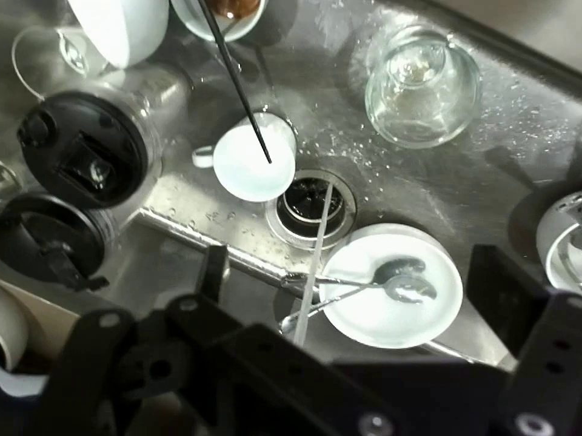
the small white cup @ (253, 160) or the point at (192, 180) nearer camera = The small white cup @ (253, 160).
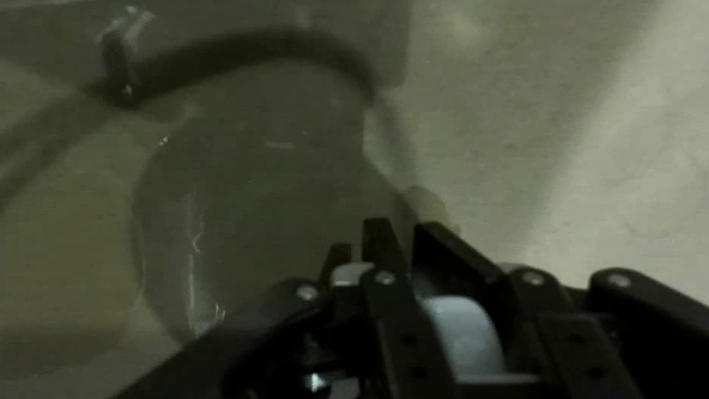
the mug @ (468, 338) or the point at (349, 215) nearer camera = The mug @ (468, 338).
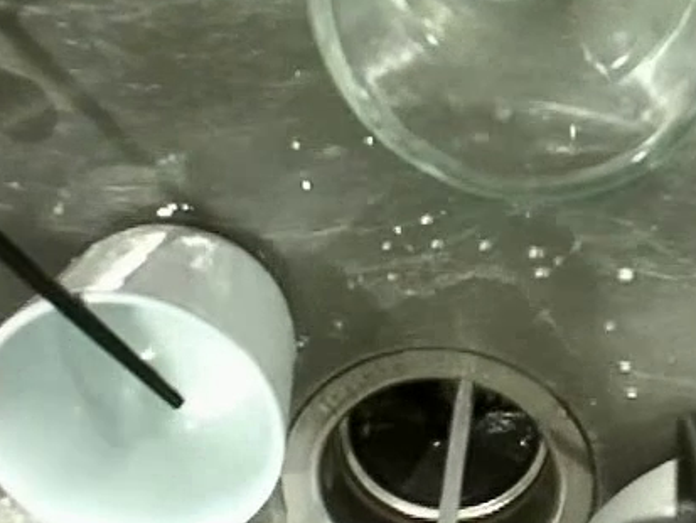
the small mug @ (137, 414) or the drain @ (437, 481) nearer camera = The small mug.
